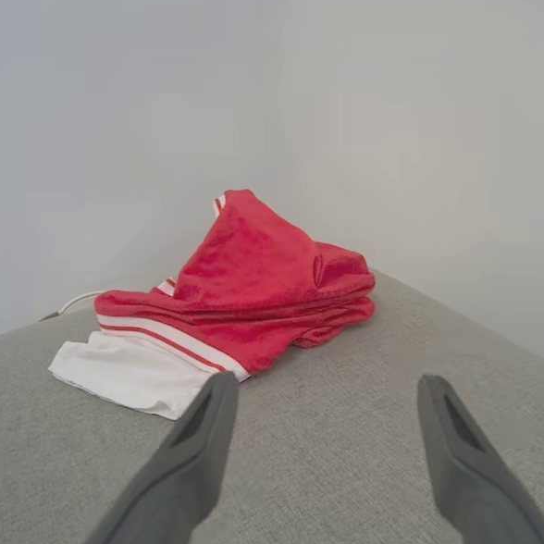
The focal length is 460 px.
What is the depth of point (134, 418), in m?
0.31
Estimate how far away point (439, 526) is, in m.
0.24
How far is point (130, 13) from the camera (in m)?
0.76
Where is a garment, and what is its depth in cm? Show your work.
Position in the image: (266, 292)
Edges: (68, 383), (319, 242)
Apparent size = sqrt((319 - 68)^2 + (383 - 242)^2) = 288 px
Actual size ≈ 22.2 cm
Depth = focal length * actual size / apparent size = 460 * 22.2 / 288 = 35.5 cm
